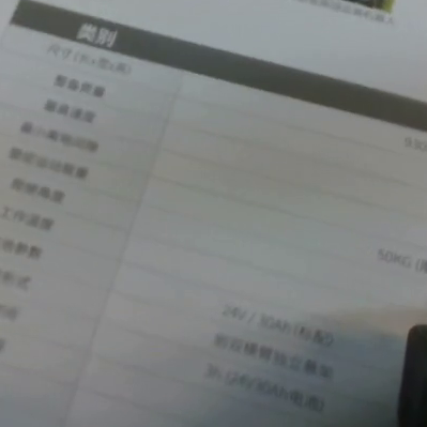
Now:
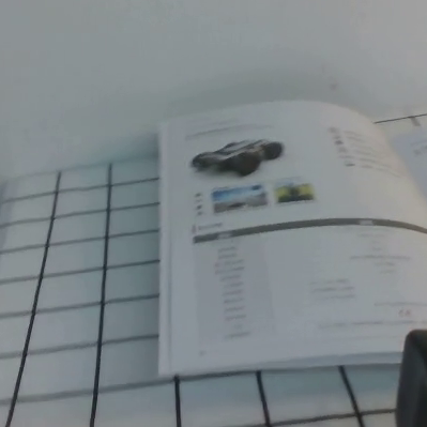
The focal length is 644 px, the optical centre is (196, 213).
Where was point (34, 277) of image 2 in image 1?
out of view
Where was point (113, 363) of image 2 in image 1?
out of view
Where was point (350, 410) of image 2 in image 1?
out of view
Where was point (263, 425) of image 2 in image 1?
out of view
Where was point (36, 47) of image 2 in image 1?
out of view
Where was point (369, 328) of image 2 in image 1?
out of view
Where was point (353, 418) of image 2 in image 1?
out of view
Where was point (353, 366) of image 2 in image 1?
out of view
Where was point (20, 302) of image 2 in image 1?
out of view
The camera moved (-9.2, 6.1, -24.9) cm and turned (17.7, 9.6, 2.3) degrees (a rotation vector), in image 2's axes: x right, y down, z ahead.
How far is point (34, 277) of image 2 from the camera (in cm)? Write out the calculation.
In image 1: out of view, so can't triangulate
Depth ≈ 47.0 cm
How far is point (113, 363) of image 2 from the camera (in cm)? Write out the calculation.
In image 1: out of view, so can't triangulate
Depth ≈ 39.6 cm
